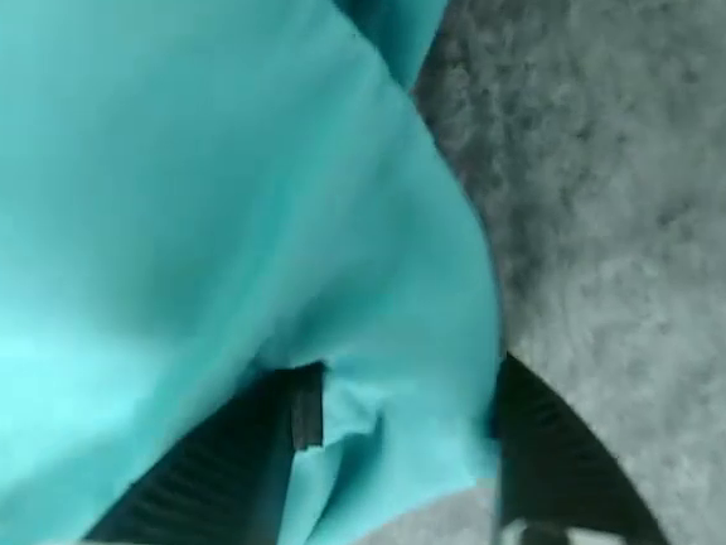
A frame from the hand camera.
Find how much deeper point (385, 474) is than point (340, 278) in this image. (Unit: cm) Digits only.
3.1

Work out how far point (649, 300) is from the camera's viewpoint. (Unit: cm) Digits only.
12.8

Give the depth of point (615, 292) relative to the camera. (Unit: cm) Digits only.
12.6

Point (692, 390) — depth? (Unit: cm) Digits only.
13.9

